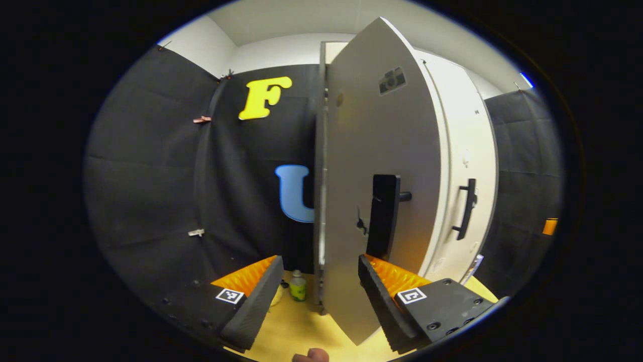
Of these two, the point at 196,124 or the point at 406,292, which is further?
the point at 196,124

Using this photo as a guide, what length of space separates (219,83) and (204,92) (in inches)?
7.13

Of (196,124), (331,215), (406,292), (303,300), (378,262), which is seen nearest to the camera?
(406,292)

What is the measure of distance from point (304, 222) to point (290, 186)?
22.1 cm

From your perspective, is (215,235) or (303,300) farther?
(215,235)

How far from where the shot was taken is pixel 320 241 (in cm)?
37.4

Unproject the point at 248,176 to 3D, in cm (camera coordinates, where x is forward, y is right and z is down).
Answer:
(78.5, -37.9, -3.4)

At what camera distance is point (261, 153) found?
2.582ft

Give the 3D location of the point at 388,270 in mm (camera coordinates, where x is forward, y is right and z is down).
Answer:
(102, 54, 79)

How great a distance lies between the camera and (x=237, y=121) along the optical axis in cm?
77.0

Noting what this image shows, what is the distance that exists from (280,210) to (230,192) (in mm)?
290

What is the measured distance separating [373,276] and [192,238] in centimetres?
89.4

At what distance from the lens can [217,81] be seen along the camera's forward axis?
2.373 feet

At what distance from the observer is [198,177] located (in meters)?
0.678

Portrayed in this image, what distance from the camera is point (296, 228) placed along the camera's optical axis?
0.808m

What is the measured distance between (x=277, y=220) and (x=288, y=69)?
1040mm

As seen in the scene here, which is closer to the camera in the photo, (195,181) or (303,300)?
(303,300)

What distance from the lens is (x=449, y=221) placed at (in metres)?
0.214

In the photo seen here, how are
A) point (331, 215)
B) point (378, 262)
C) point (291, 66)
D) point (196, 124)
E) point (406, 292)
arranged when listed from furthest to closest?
point (291, 66) → point (196, 124) → point (331, 215) → point (378, 262) → point (406, 292)

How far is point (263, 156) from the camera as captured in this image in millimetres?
788

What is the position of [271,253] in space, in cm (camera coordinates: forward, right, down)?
(79.7, -27.9, 45.3)

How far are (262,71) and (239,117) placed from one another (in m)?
0.417

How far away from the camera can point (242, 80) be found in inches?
30.27
